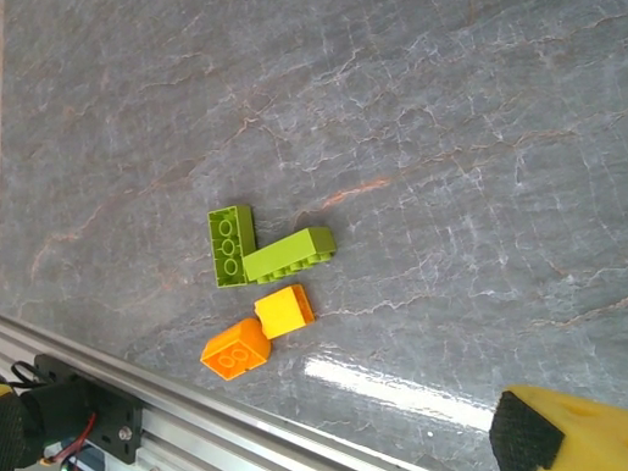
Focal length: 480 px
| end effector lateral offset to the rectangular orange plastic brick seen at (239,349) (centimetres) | left 1.2 |
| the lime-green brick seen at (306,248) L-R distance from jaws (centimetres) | right 3.7 |
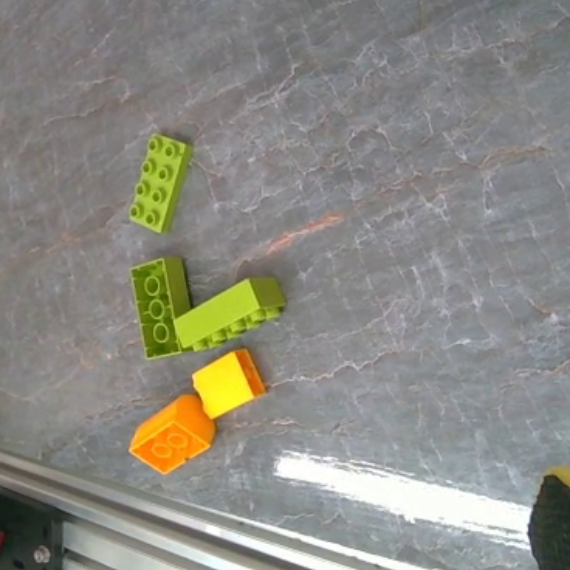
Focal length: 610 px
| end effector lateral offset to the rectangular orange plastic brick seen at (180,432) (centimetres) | left 3.2 |
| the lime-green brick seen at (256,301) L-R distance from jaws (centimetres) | right 1.5 |
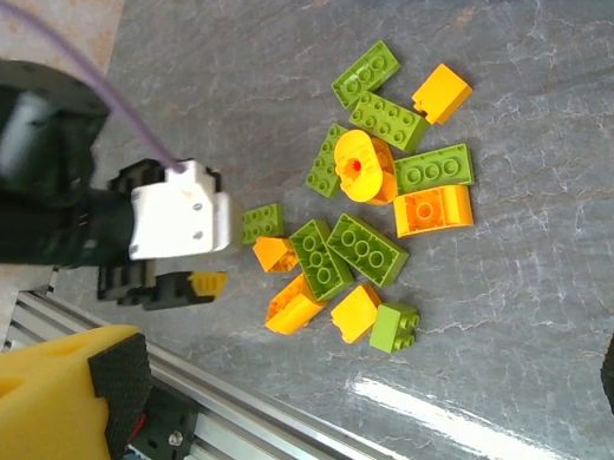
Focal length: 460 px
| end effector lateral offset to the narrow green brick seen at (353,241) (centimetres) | left 1.7 |
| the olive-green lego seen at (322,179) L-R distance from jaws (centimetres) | left 4.7 |
